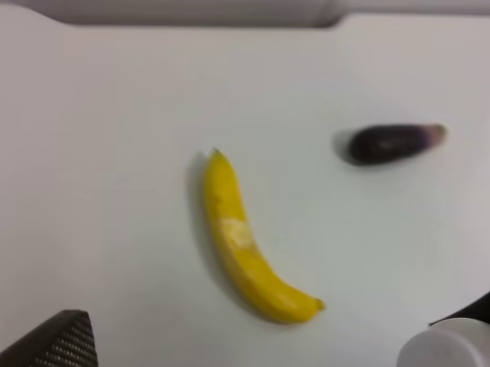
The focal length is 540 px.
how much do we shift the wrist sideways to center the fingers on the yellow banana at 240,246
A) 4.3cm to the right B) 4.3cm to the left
B
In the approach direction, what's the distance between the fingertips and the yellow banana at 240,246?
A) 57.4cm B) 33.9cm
B
